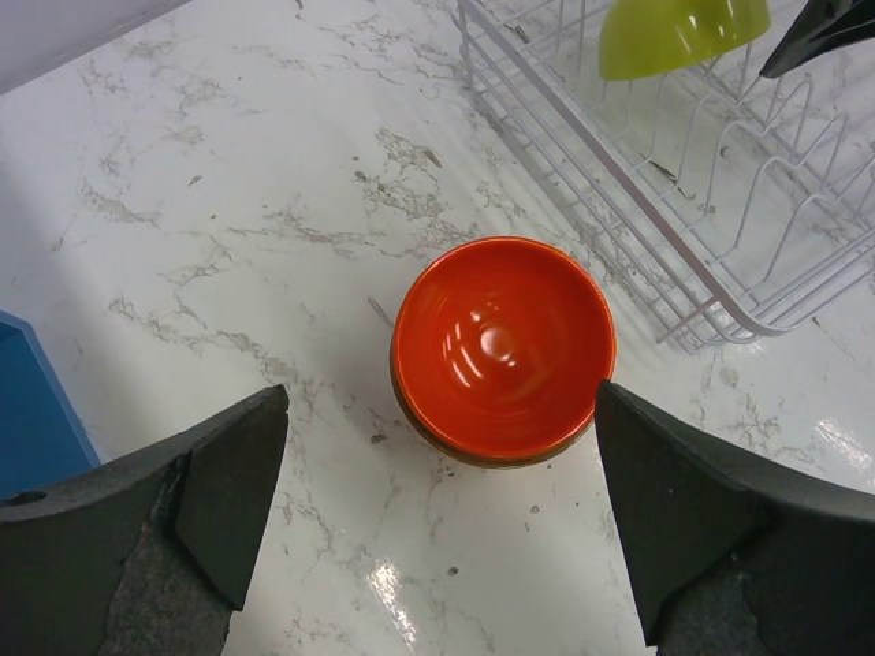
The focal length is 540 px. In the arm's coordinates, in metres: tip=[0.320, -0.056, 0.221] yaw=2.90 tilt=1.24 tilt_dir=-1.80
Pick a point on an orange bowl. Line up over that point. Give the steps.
Orange bowl: pixel (506, 342)
Going straight down, the gripper lands at: (450, 458)
Gap right in the picture ≈ 0.031 m
Gap up in the picture ≈ 0.062 m
Picture right, in the arm's axes = (cos(yaw), sin(yaw)) = (cos(2.90), sin(2.90)) = (-0.971, 0.239)
Picture up, in the arm's axes = (-sin(yaw), cos(yaw)) = (-0.239, -0.971)
Move = gap right × picture right + gap up × picture up = 0.031 × (-0.971, 0.239) + 0.062 × (-0.239, -0.971) = (-0.045, -0.053) m
Goal = tip + move = (0.320, -0.056) + (-0.045, -0.053) = (0.275, -0.109) m
Distance to move = √((-0.045)² + (-0.053)²) = 0.070 m
Lined up to begin with (within 0.02 m)? 0.070 ≥ 0.02, so no
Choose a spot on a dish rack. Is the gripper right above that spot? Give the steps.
Dish rack: pixel (715, 181)
Going straight down, the gripper lands at: (450, 458)
Gap right in the picture ≈ 0.208 m
Gap up in the picture ≈ 0.221 m
Picture right, in the arm's axes = (cos(yaw), sin(yaw)) = (cos(2.90), sin(2.90)) = (-0.971, 0.239)
Picture up, in the arm's axes = (-sin(yaw), cos(yaw)) = (-0.239, -0.971)
Move = gap right × picture right + gap up × picture up = 0.208 × (-0.971, 0.239) + 0.221 × (-0.239, -0.971) = (-0.255, -0.165) m
Goal = tip + move = (0.320, -0.056) + (-0.255, -0.165) = (0.065, -0.221) m
Distance to move = √((-0.255)² + (-0.165)²) = 0.304 m
Lined up (within 0.02 m)? 0.304 ≥ 0.02, so no
